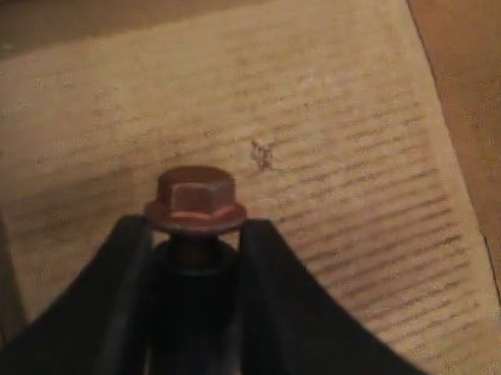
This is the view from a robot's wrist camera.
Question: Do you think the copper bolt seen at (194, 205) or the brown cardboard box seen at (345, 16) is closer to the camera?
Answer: The copper bolt

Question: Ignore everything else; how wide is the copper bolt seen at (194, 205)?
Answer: 16 mm

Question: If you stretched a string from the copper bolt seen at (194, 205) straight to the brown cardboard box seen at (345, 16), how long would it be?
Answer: 100 mm

